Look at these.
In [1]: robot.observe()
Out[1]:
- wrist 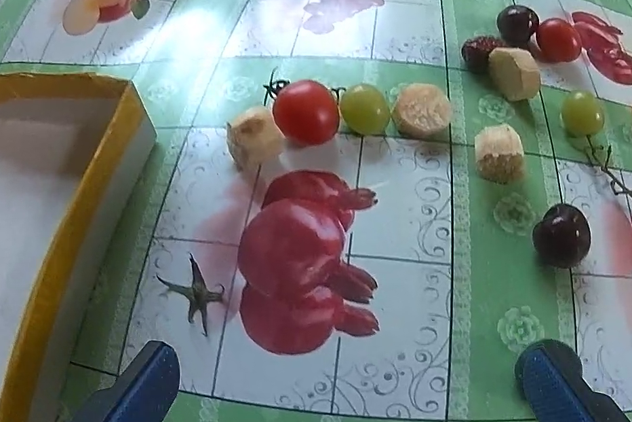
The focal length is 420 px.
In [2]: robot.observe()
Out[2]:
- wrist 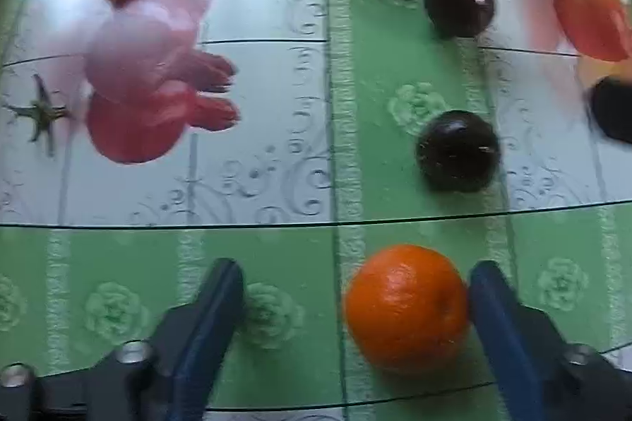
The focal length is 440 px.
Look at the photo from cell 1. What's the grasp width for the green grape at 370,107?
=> 0.025 meters wide.
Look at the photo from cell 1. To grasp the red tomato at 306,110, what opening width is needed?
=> It measures about 0.033 meters.
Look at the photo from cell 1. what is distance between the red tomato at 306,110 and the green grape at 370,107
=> About 0.032 meters, straight-line.
